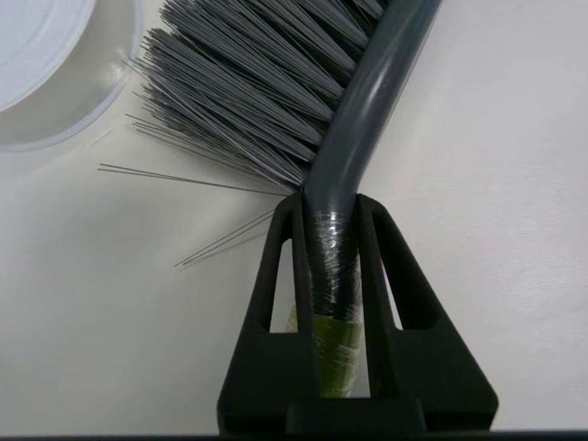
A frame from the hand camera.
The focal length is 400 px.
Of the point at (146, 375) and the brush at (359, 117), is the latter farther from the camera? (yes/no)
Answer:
No.
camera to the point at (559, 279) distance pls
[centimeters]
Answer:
Approximately 14 centimeters.
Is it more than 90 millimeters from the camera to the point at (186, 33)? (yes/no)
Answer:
Yes.
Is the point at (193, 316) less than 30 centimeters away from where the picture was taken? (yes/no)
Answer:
Yes.
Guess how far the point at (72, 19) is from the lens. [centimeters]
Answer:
Approximately 13 centimeters.
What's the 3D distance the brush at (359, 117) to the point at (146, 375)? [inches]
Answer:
Approximately 5 inches.
